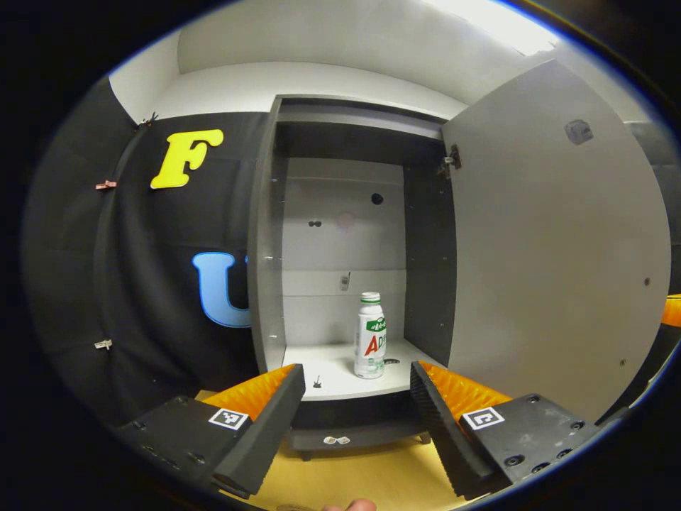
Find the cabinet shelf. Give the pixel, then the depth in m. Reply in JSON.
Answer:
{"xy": [330, 369], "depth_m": 0.439}

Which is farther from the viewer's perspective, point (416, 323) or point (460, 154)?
point (416, 323)

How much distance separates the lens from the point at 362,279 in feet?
2.068

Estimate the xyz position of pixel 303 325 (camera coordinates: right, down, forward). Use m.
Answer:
(-0.105, 0.222, 0.604)

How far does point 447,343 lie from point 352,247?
38.1 cm

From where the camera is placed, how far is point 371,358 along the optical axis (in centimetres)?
40.7

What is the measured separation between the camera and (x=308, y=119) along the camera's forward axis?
36.1cm

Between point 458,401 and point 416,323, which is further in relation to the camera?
point 416,323

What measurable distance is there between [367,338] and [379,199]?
0.451m

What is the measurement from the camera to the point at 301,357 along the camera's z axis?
1.656 ft

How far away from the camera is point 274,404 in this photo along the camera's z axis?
0.089 metres

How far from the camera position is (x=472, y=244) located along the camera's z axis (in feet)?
1.147

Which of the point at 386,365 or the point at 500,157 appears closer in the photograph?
the point at 500,157

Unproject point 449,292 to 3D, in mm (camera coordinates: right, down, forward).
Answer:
(222, 87, 420)

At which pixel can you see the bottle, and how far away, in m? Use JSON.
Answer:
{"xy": [370, 336], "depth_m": 0.415}

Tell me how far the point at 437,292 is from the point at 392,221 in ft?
0.959

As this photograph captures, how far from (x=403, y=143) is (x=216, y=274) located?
28.62 inches

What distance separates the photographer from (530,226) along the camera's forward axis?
22.3 centimetres

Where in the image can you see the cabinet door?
(557, 248)

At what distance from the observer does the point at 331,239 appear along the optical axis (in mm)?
628
